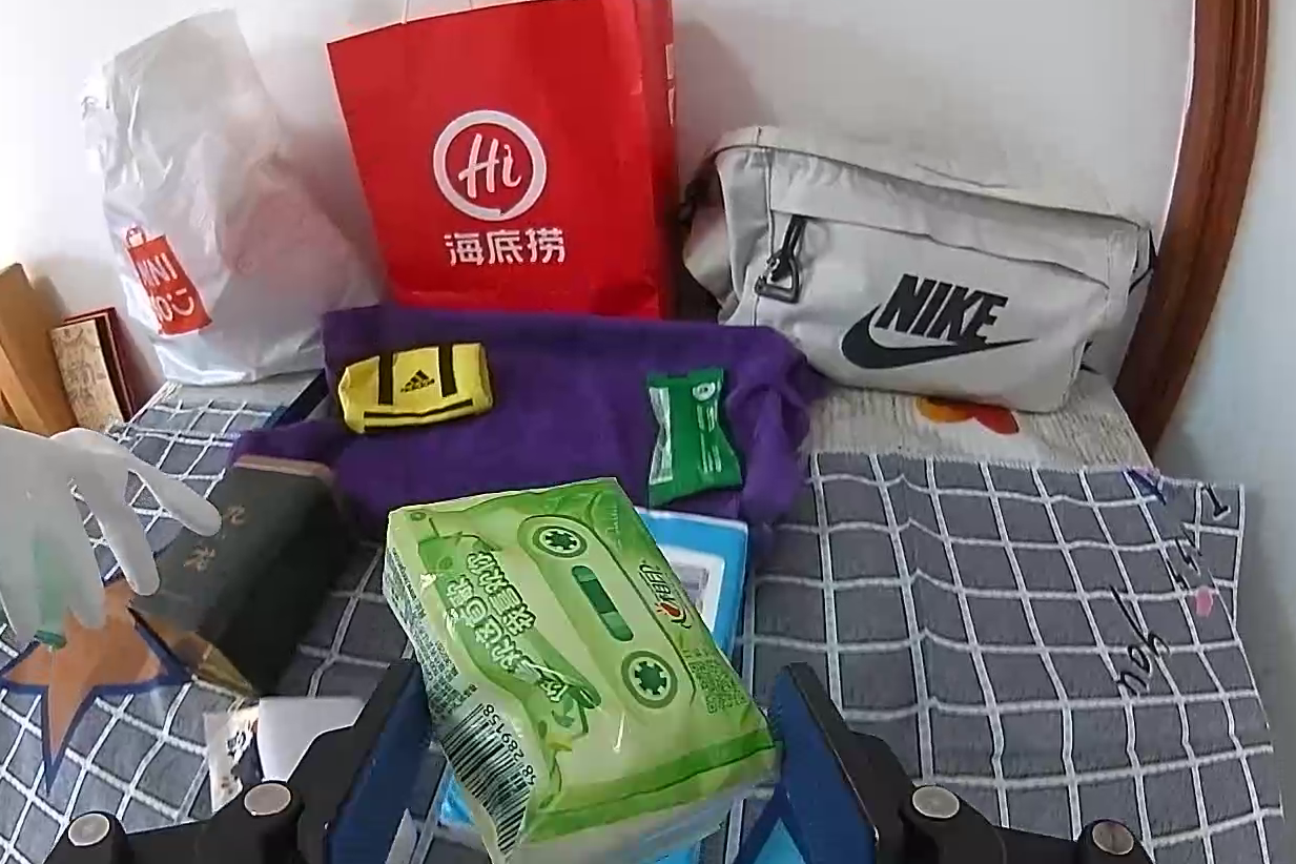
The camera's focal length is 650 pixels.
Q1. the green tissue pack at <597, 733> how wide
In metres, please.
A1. 0.050 metres.

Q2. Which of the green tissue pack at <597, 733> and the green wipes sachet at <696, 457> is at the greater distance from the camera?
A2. The green wipes sachet.

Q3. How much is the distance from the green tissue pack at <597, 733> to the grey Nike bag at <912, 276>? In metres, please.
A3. 0.398 metres.

